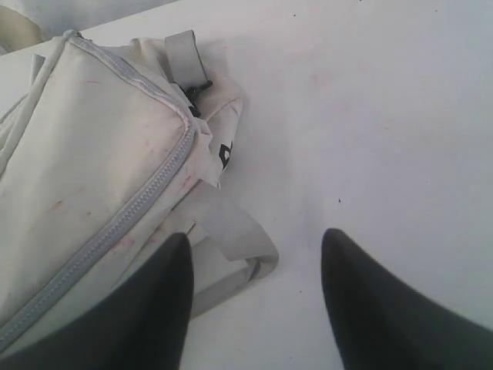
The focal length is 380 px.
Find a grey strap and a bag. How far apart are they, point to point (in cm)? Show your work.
Grey strap: at (187, 71), depth ≈ 44.3 cm
Bag: at (112, 169), depth ≈ 31.4 cm
Difference in the image plane ≈ 12.1 cm
Depth difference = 44.3 − 31.4 = 12.9 cm
Total distance = √(difference in the image plane² + depth difference²) = √(12.1² + 12.9²) = 17.7 cm
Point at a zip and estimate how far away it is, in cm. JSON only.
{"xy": [142, 200], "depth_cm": 29.5}
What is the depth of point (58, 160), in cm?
31.8
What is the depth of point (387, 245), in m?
0.332
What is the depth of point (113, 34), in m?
0.619
